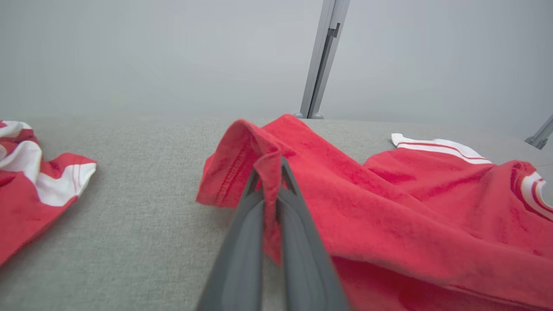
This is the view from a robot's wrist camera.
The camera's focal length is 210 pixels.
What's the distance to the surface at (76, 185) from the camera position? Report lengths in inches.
7 in
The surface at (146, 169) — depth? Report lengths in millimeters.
221 mm
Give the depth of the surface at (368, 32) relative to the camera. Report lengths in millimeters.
567 mm
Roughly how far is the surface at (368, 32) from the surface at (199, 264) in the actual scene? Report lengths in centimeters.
65 cm
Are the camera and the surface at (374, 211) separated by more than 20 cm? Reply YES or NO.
NO
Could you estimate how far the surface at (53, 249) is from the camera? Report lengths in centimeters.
14 cm
